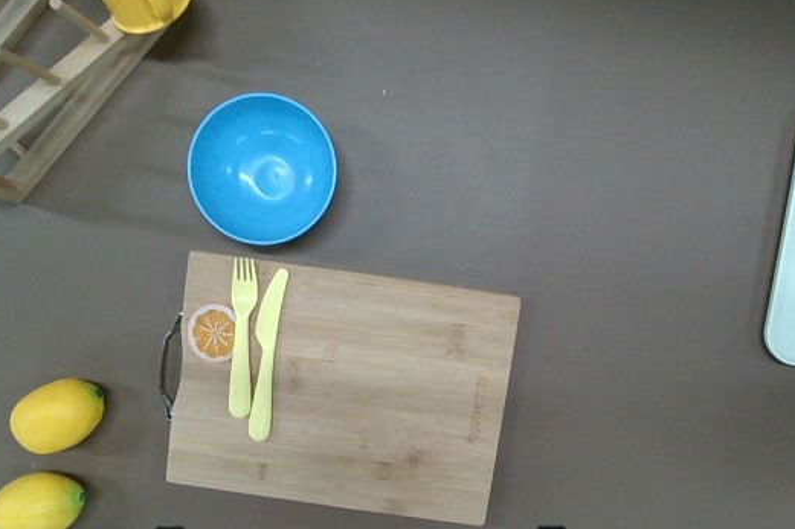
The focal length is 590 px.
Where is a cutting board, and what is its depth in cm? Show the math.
Location: (392, 366)
Edges: (183, 366), (503, 412)
Size in pixels = √((503 − 183)² + (412 − 366)²) = 323 px
Real size ≈ 32.5 cm
Distance = focal length × real size ÷ size in pixels = 590 × 32.5 ÷ 323 = 59.4 cm
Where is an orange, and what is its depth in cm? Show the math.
Location: (214, 320)
Edges: (211, 304), (211, 360)
Size in pixels = 360 − 304 = 56 px
Real size ≈ 5.6 cm
Distance = focal length × real size ÷ size in pixels = 590 × 5.6 ÷ 56 = 59.0 cm
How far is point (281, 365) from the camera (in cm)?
59.1
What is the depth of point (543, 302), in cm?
59.7
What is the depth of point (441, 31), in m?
0.573
